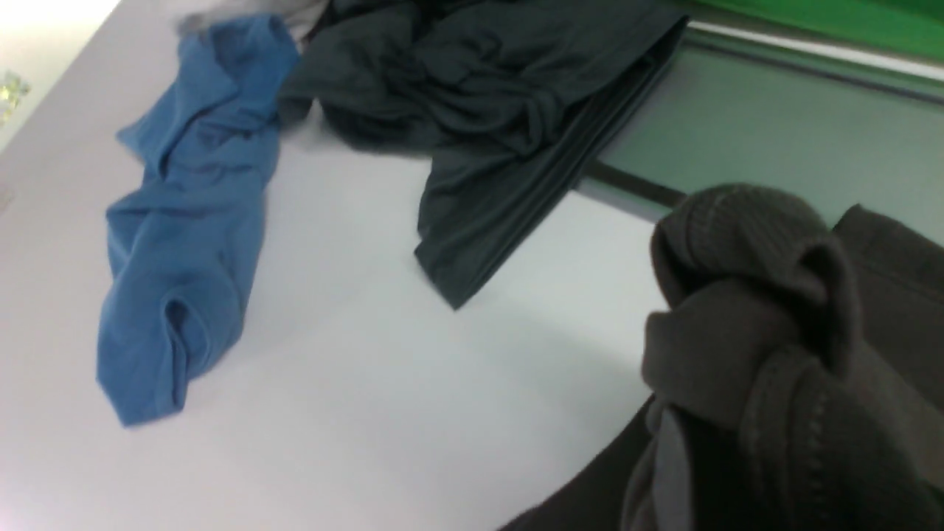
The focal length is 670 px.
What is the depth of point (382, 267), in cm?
41.8
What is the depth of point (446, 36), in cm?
39.6
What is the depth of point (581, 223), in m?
0.36
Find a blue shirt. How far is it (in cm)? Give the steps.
Position in the image: (184, 220)
Edges: (111, 205), (263, 233)
Size in the image = √((263 − 111)² + (233 − 205)²) = 155 px
Real size ≈ 11.2 cm
Depth = focal length × real size ÷ size in the image = 670 × 11.2 ÷ 155 = 48.4 cm
